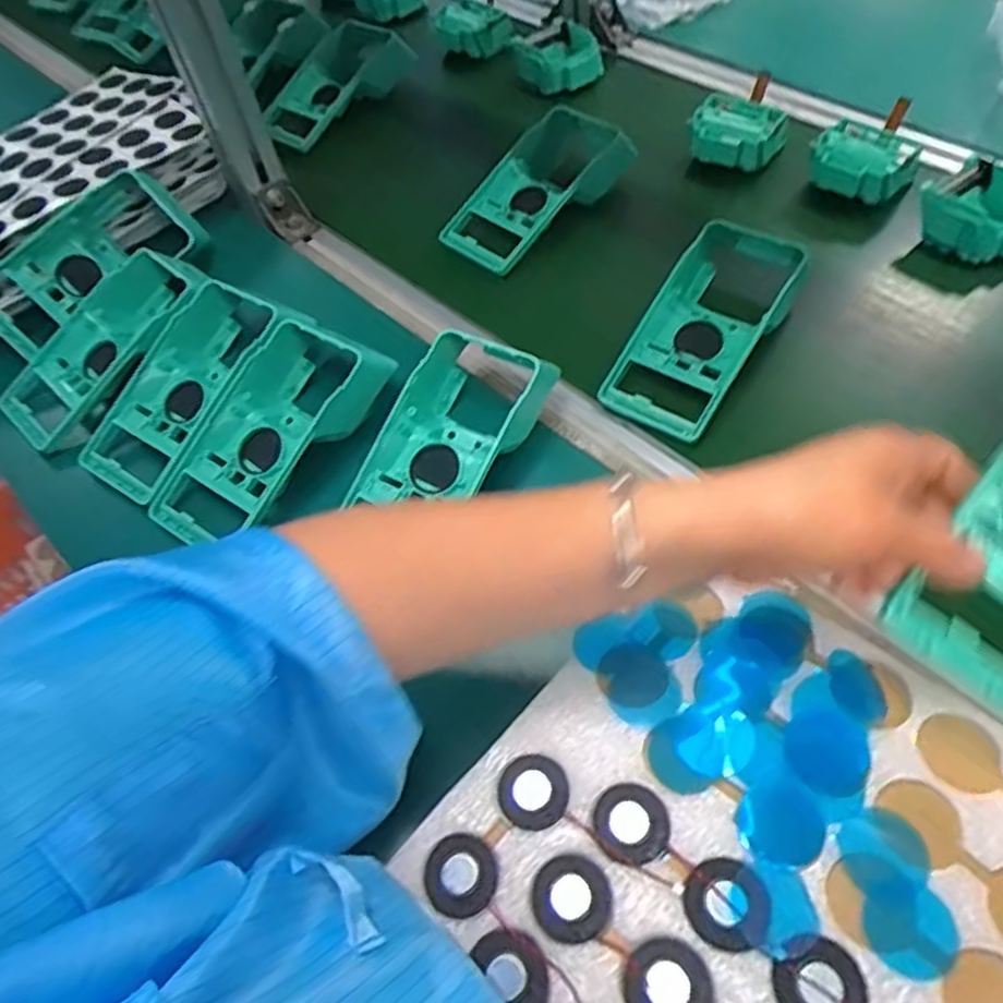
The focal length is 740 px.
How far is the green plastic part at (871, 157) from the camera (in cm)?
64.6
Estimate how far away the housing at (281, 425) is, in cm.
52.0
